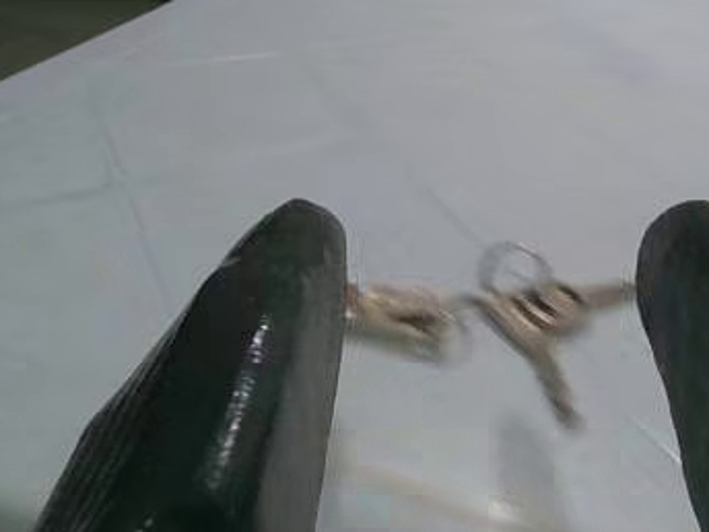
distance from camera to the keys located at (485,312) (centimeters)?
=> 24.0 centimeters
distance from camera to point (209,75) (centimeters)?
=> 37.8 centimeters
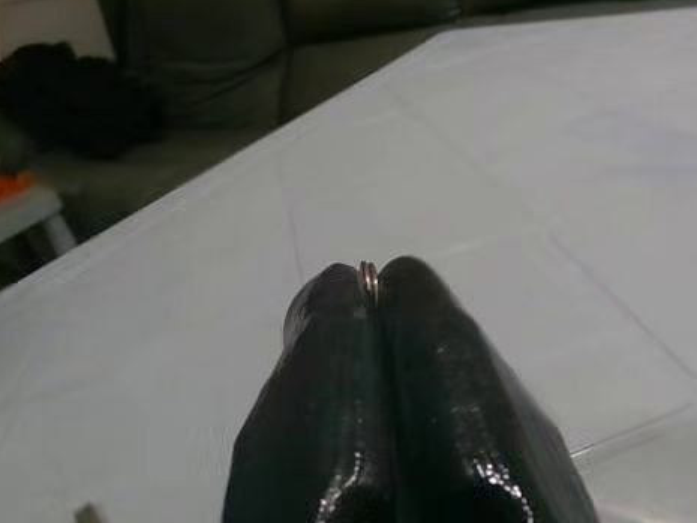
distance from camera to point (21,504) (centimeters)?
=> 16.6 centimeters
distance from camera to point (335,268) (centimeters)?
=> 9.5 centimeters
